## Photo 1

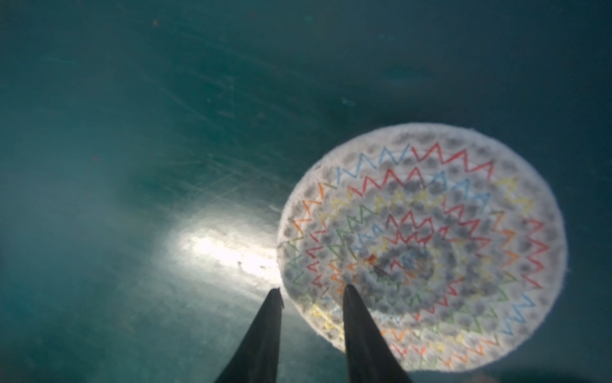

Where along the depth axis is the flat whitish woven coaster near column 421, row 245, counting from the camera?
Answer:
8.4 centimeters.
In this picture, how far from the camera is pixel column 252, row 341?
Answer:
6.3 centimeters.
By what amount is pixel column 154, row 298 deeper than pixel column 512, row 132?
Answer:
4.5 centimeters.
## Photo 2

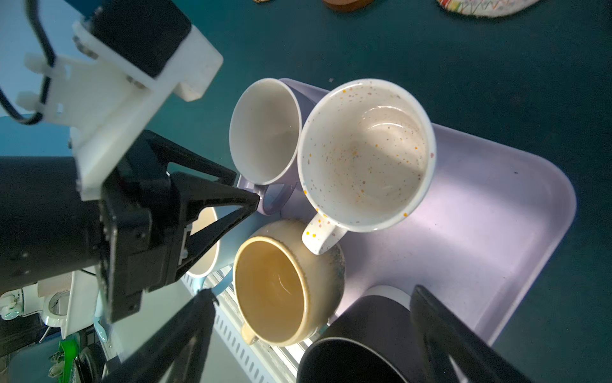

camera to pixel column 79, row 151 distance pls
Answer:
9.6 centimeters.
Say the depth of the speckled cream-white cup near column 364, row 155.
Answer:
22.7 centimeters.
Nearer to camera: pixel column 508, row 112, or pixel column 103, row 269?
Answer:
Pixel column 103, row 269.
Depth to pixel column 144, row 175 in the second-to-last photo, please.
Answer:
10.1 centimeters.
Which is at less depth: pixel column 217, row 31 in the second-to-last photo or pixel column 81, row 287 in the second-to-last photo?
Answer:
Pixel column 217, row 31 in the second-to-last photo.
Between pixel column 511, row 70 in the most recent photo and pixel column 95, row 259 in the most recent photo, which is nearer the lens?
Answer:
Pixel column 95, row 259 in the most recent photo.
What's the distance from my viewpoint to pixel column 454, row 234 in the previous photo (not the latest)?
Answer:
8.1 centimeters.
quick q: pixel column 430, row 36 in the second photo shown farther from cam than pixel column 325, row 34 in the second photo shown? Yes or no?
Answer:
No.
